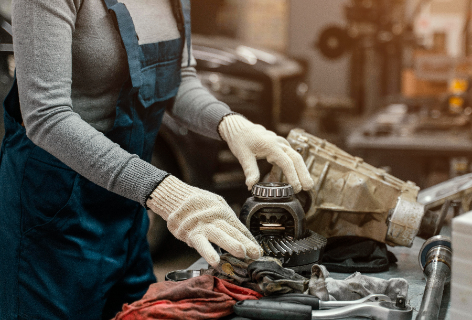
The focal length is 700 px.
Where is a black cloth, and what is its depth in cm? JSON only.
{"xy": [356, 255], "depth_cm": 132.2}
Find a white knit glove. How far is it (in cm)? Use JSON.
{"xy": [202, 221], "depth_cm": 112.5}
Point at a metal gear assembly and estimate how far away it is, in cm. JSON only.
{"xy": [281, 226], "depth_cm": 125.3}
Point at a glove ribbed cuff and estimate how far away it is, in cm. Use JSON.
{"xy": [169, 196], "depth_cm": 113.7}
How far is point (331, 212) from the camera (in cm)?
137.2
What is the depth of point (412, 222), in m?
1.308
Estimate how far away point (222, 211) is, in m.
1.124
